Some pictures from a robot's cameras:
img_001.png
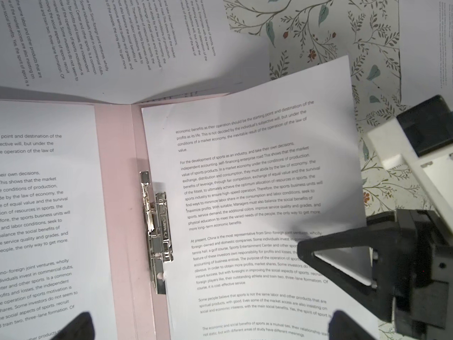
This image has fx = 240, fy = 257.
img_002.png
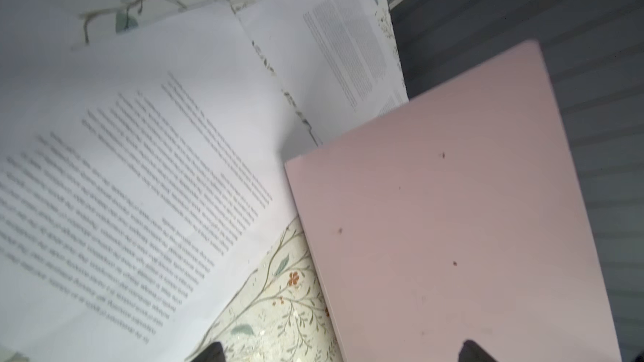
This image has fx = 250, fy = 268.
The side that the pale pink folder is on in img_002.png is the right.
